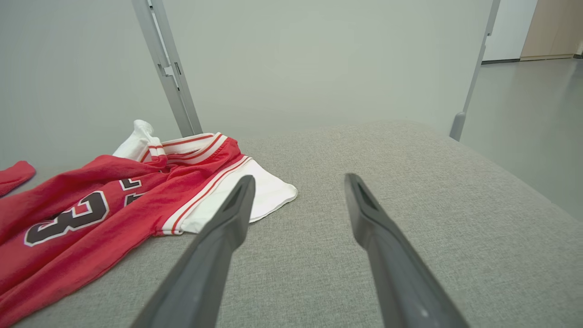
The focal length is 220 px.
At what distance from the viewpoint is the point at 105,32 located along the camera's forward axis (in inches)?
23.81

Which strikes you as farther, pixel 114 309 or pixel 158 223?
pixel 158 223

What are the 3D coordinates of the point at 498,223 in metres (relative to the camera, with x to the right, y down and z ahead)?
(0.227, 0.065, 0.237)

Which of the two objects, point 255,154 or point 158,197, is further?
point 255,154

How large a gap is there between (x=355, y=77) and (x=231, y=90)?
407 mm

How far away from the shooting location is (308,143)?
0.42m

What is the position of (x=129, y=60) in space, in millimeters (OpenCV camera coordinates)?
(-474, -306, 647)

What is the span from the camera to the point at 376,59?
71.2cm

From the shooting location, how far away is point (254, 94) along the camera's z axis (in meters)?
0.73

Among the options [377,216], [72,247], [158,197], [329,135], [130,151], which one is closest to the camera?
[377,216]

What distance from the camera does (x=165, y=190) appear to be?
0.925 feet

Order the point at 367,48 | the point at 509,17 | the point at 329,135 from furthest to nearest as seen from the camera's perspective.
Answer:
the point at 509,17, the point at 367,48, the point at 329,135

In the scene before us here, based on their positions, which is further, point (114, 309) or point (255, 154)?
point (255, 154)

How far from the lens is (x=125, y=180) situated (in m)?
0.27

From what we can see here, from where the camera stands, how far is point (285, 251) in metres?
0.23

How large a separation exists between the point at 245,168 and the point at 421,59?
71.8 cm

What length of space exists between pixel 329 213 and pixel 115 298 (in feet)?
0.74

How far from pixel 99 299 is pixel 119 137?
733mm

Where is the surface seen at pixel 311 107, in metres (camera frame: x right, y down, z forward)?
(0.072, -0.194, 0.772)

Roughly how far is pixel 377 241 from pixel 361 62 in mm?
753

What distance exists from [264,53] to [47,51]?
633 millimetres

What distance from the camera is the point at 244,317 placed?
182mm

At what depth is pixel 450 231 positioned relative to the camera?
0.764ft
